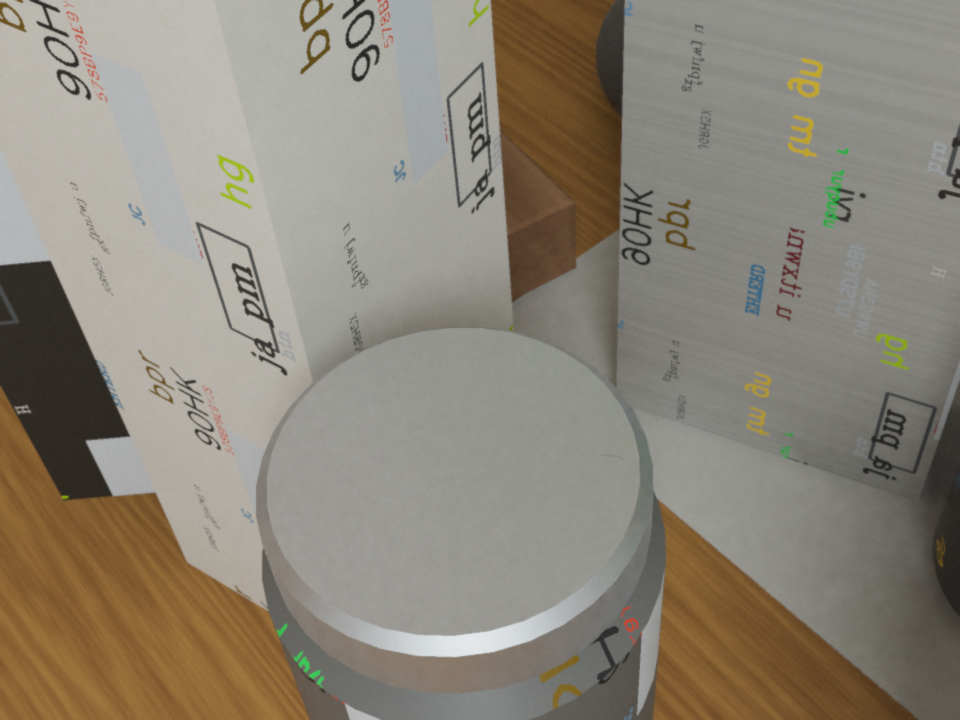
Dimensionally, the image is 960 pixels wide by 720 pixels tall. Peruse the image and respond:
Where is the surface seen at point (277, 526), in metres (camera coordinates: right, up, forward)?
(-0.029, -0.024, 0.188)

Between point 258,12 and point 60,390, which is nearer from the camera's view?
point 258,12

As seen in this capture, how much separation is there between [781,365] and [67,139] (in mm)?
193

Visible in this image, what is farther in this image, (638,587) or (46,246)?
(46,246)

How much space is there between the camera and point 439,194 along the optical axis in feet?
0.826

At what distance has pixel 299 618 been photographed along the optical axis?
0.188 m

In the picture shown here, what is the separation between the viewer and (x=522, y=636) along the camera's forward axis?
0.175 m

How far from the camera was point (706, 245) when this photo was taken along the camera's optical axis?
1.060 ft

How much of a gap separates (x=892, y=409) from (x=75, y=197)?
20.8 centimetres

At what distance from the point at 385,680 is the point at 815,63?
16.0 cm

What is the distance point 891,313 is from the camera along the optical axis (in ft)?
1.022

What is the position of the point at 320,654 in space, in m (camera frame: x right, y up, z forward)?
(-0.024, -0.044, 0.193)

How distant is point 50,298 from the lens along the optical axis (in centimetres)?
31.4

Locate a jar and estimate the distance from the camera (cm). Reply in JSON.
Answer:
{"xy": [464, 535], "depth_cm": 18.5}

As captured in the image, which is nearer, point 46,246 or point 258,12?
point 258,12

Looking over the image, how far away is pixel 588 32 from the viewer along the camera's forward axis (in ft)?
1.658

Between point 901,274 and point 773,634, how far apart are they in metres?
0.099

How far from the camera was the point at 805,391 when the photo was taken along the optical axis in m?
0.346
